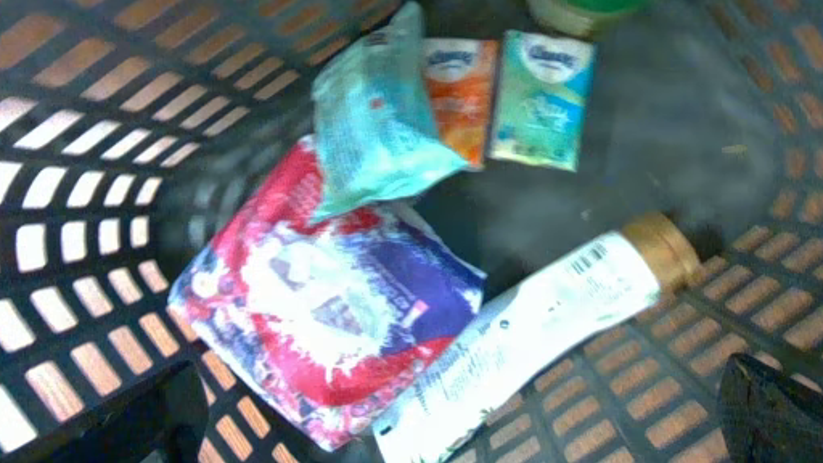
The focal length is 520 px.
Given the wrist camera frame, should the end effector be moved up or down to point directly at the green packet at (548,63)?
up
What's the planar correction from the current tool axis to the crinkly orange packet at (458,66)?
0.4cm to the left, 1.1cm up
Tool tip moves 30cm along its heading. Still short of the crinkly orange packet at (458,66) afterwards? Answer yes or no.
no
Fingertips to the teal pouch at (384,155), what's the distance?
15.8cm
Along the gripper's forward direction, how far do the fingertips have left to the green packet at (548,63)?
22.9cm
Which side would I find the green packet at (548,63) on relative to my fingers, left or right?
right
